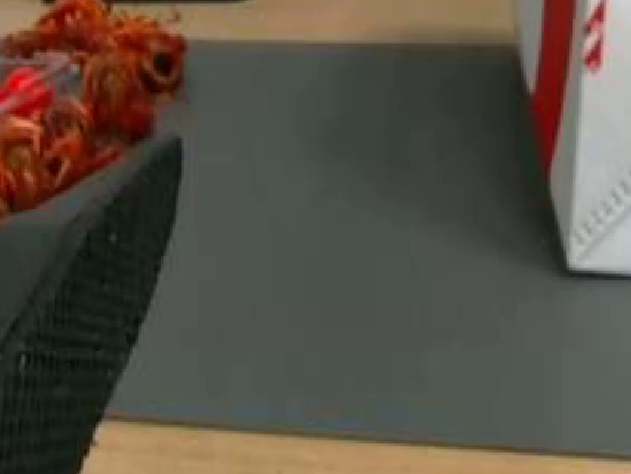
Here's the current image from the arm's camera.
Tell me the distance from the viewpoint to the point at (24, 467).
3.3in.
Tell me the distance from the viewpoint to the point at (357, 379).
9.7in.
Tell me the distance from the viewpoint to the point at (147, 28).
21.2in.
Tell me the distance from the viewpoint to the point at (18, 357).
3.2in.
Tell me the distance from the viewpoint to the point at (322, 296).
11.5in.
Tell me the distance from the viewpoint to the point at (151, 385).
10.2in.
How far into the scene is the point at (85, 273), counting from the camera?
3.7in.
